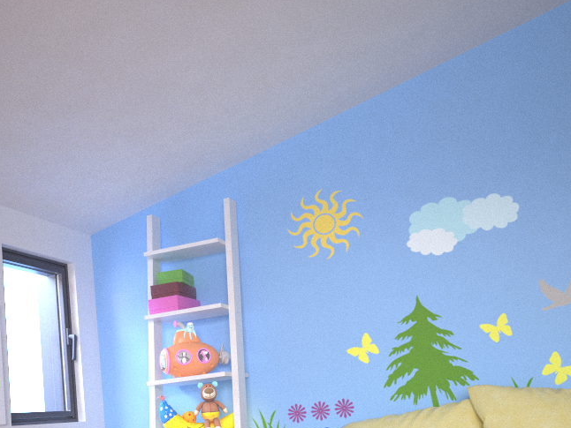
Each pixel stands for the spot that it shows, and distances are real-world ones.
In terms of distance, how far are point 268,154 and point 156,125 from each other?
655 mm

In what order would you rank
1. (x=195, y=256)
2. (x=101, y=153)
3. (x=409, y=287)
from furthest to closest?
1. (x=195, y=256)
2. (x=409, y=287)
3. (x=101, y=153)

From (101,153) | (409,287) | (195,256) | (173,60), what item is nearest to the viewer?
(173,60)

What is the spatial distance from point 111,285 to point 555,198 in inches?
73.5

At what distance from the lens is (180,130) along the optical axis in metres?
2.92

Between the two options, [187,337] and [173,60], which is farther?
[187,337]

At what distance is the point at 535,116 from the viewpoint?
9.97 feet

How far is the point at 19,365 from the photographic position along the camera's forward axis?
294cm

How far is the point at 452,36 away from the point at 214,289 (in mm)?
1361

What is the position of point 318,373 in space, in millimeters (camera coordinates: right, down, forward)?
(132, 634, 3081)

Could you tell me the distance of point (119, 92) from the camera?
2.53 meters

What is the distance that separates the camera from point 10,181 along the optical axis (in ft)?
9.21

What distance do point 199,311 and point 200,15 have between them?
123 cm

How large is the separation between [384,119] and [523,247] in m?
0.74

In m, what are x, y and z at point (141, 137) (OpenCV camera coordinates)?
(-0.52, -0.28, 2.86)

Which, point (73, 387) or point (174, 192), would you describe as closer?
point (73, 387)

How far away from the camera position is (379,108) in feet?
10.6

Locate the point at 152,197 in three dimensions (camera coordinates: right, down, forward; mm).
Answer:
(-579, -74, 3395)

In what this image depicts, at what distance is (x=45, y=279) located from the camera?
3.24 meters

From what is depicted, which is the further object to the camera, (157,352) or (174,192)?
(174,192)

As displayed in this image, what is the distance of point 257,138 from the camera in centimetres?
323

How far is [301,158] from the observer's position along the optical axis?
3.30 m

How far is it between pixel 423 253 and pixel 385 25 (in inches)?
34.1
